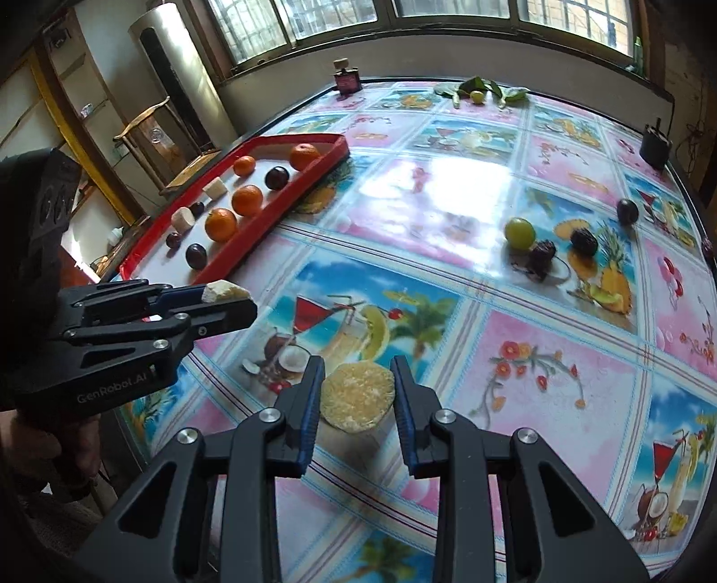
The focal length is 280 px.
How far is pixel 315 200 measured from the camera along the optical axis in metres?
0.277

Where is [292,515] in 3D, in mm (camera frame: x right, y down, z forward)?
(-36, 126, 118)

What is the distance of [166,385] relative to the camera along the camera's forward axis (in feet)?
0.296

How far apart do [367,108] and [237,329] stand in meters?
0.463

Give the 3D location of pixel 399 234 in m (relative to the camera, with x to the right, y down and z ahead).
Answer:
(0.036, -0.050, 0.221)

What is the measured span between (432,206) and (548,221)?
0.109 metres

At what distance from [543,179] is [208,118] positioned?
6.699 feet

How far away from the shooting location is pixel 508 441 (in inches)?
2.57

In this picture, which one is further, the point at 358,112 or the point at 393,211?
the point at 358,112

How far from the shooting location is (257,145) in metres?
0.391

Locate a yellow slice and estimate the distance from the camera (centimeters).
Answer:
[357,397], 9.9 centimeters

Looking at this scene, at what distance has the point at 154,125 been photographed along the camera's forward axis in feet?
3.668

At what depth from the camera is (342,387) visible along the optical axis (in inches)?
4.03

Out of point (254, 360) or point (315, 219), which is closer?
point (254, 360)

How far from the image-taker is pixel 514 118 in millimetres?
311

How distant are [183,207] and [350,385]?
1.133 feet

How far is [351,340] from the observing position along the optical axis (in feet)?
0.590

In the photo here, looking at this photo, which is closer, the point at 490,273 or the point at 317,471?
the point at 317,471
